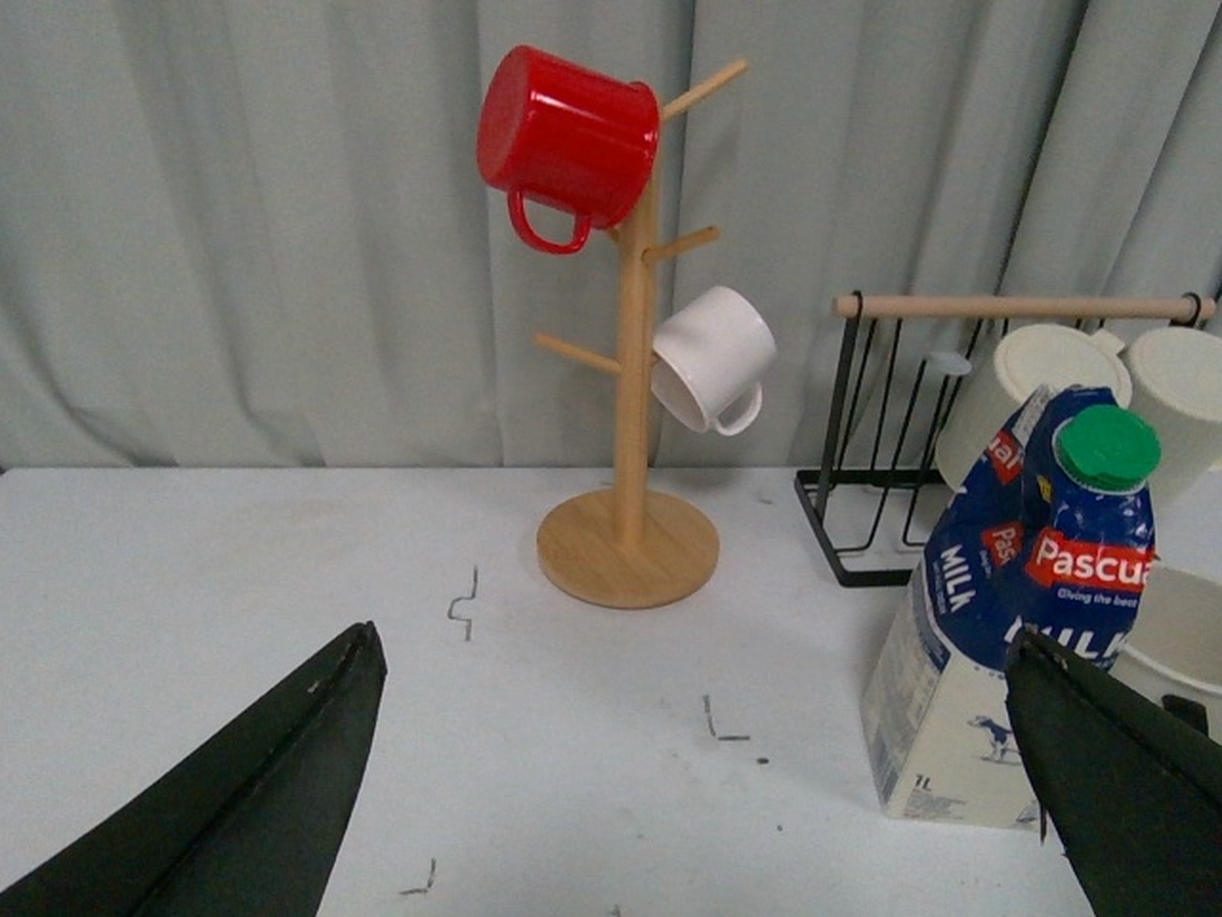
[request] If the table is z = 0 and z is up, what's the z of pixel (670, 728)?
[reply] 0.0 centimetres
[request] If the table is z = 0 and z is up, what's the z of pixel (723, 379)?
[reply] 13.5 centimetres
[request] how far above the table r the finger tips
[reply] 26.0 centimetres
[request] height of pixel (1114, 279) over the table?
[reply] 17.1 centimetres
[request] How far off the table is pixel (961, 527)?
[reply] 13.1 centimetres
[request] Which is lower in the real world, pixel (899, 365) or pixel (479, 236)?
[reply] pixel (899, 365)
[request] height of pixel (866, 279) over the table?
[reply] 16.6 centimetres
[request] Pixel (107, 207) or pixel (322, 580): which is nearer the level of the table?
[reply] pixel (322, 580)
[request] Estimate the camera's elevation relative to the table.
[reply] 33.2 centimetres
